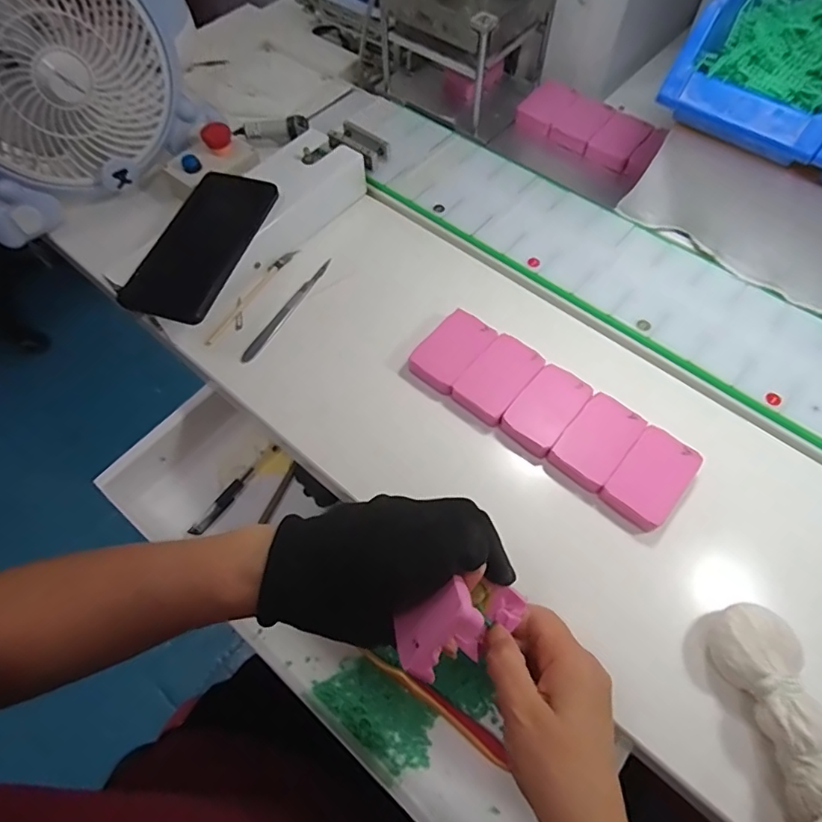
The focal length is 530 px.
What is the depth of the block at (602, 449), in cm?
40.6
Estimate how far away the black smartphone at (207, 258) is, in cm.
45.9
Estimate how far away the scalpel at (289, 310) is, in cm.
48.1
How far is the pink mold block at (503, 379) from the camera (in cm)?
43.3
